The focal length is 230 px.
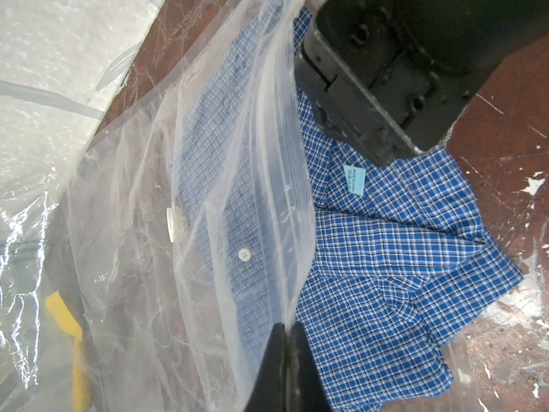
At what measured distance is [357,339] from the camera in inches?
7.18

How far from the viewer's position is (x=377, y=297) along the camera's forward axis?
0.175 metres

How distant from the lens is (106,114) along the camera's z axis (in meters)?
0.378

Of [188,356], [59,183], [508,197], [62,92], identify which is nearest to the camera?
[508,197]

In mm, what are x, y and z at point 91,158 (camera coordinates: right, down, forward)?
(-303, -74, 408)

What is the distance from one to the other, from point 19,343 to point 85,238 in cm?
26.6

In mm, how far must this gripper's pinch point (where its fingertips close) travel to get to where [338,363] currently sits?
127

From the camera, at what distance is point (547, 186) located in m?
0.137

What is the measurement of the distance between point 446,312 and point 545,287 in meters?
0.065

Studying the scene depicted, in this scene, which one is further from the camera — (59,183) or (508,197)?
(59,183)

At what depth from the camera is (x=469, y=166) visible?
0.514 feet

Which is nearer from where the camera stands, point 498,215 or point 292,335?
point 292,335

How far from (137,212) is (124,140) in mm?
102

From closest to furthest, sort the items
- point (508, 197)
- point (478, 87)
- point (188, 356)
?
1. point (478, 87)
2. point (508, 197)
3. point (188, 356)

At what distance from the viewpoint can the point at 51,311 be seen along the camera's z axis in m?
0.531

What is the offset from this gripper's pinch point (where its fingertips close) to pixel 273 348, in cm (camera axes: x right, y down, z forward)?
(-0.8, -0.4, -1.7)

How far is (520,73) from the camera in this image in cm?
14.0

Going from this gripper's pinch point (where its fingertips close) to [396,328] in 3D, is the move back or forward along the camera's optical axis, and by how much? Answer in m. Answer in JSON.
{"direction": "forward", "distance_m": 0.073}

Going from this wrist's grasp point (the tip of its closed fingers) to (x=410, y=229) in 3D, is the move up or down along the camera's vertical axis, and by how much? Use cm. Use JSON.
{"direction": "up", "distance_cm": 3.4}

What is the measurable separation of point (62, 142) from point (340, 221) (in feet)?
1.614

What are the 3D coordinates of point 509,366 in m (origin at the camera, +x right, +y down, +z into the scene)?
(0.168, 0.108, 0.153)

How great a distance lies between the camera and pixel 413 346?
6.33 inches

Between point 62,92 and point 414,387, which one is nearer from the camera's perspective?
point 414,387

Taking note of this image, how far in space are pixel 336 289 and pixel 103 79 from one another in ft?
1.434

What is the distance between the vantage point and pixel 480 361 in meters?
0.161

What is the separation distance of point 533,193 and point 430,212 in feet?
0.220

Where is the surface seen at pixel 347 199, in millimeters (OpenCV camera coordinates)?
(60, -5, 184)
